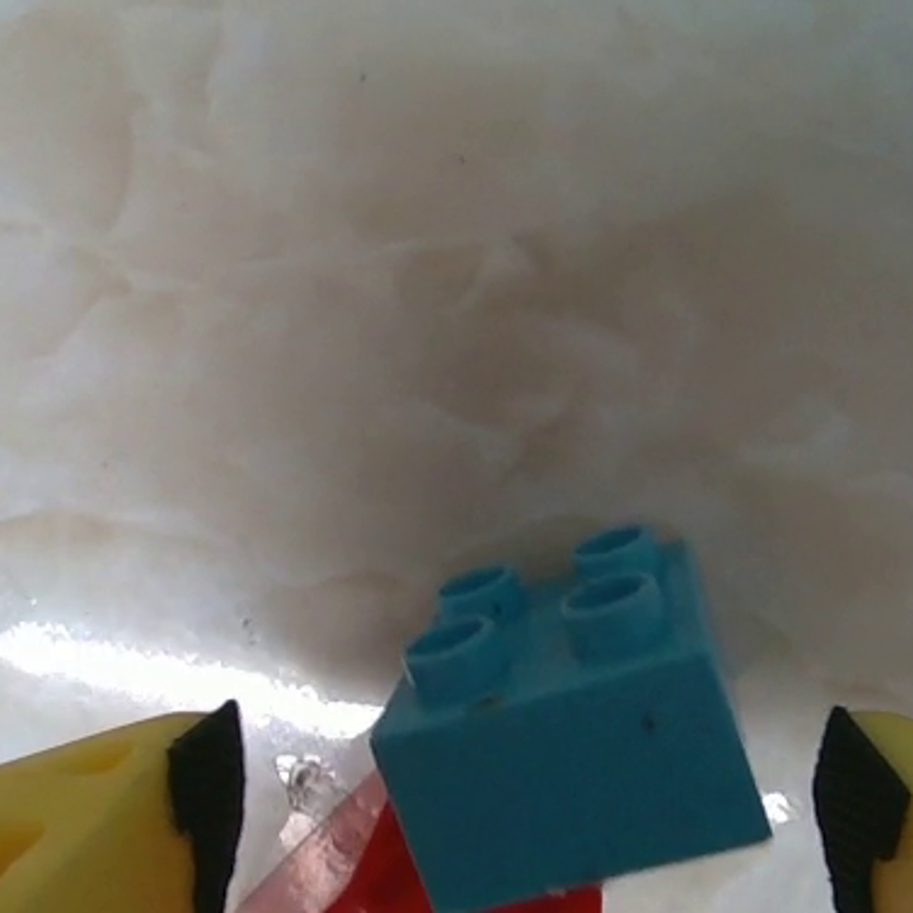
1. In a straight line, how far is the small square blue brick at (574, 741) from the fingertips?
0.014 metres.
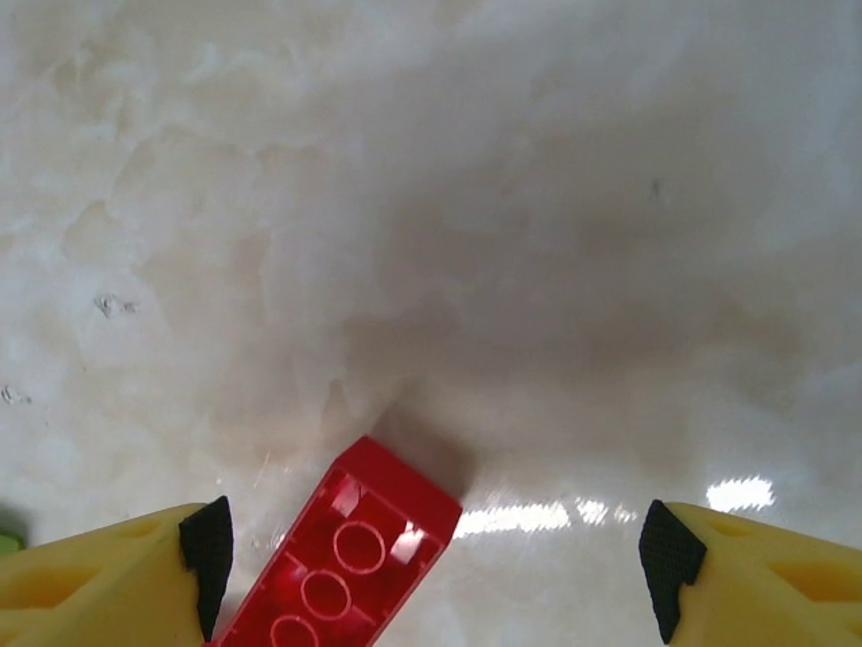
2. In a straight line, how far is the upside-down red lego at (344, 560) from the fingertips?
0.042 metres.
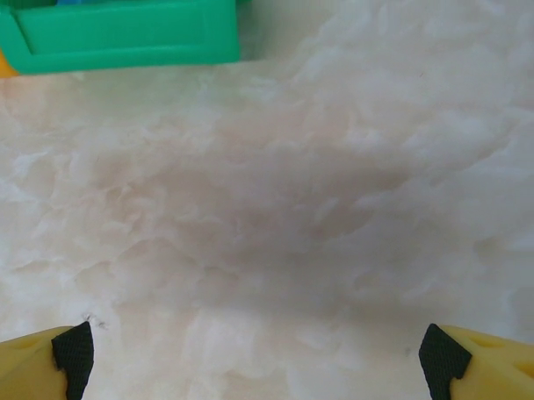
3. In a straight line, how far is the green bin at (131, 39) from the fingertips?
0.145 metres.
